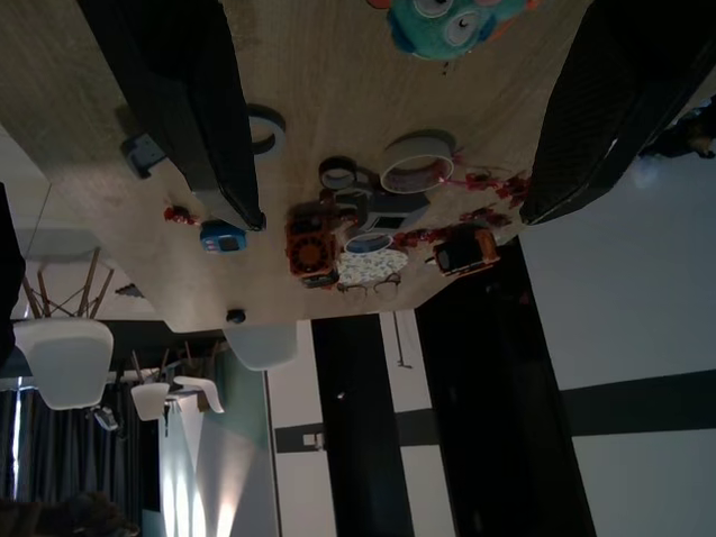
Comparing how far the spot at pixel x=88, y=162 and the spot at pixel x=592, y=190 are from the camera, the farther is the spot at pixel x=88, y=162.
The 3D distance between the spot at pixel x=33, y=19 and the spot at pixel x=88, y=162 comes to 15.4 cm.
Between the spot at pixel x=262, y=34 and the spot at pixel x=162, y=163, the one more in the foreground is the spot at pixel x=262, y=34.
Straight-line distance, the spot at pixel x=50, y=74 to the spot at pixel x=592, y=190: 37.0 cm.
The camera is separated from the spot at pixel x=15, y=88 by 32.3 cm.
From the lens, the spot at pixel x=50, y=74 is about 31.7 cm away.
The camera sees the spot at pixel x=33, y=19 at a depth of 27.8 cm.
